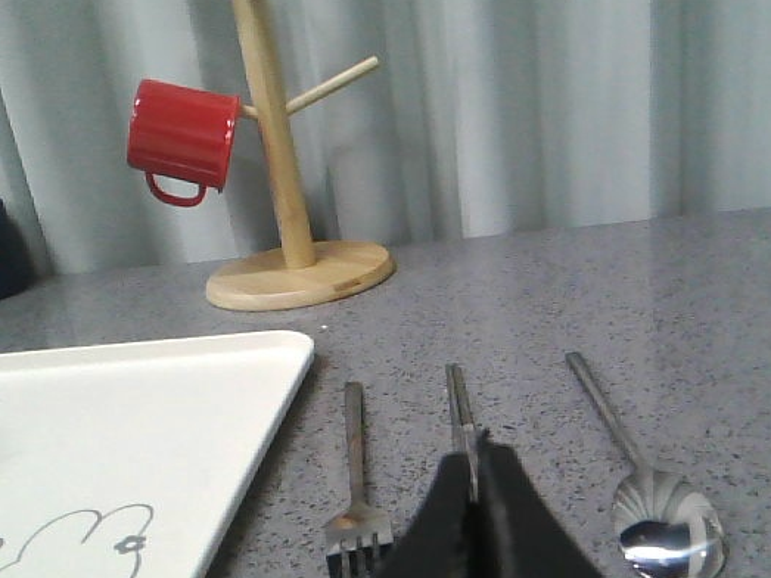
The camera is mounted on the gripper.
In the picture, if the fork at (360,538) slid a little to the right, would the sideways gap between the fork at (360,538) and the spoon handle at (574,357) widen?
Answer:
no
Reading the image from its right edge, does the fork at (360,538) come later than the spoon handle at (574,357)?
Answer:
yes
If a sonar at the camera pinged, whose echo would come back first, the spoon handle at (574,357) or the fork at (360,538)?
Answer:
the fork
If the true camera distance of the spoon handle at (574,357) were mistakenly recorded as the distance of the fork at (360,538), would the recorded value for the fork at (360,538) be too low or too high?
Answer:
too high
